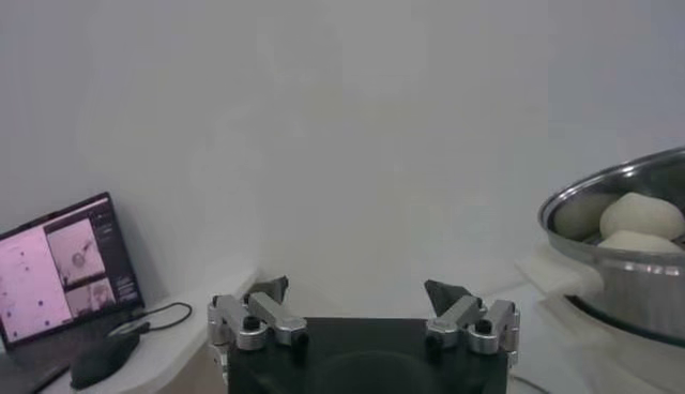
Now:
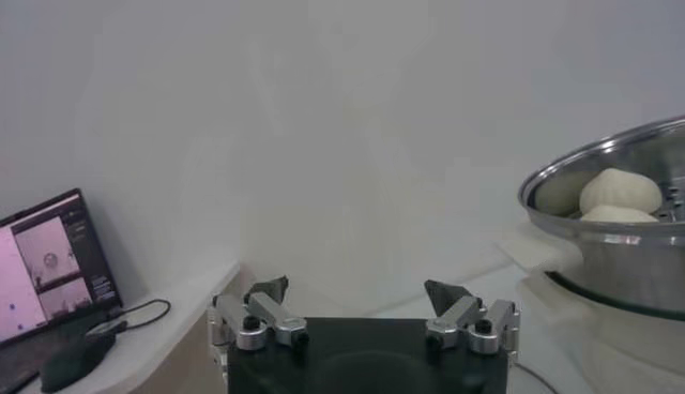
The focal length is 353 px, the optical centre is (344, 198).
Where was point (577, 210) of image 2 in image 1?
[597, 233]
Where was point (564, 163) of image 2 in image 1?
[584, 185]
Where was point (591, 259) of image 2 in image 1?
[612, 285]
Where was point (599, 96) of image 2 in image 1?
[621, 118]
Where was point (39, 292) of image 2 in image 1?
[66, 290]
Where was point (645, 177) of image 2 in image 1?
[667, 202]
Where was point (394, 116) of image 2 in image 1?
[414, 132]
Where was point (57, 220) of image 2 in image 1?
[86, 221]
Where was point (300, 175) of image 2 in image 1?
[320, 186]
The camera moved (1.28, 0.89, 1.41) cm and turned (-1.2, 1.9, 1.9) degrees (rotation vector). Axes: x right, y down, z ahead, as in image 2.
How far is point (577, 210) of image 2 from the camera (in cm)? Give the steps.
Same point in image 1: (597, 233)
Lens distortion: small
With the camera's turn undone = (597, 233) rotated by (1.2, -1.9, -1.9) degrees = (580, 217)
Parallax in y = 217 - 210 = 7 px, too small to triangulate
Estimated depth ≈ 42.9 cm
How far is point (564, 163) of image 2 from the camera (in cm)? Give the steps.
Same point in image 1: (584, 185)
Lens distortion: small
With the camera's turn undone = (584, 185) rotated by (1.2, -1.9, -1.9) degrees = (567, 170)
Parallax in y = 170 - 163 = 7 px, too small to triangulate
Estimated depth ≈ 42.1 cm
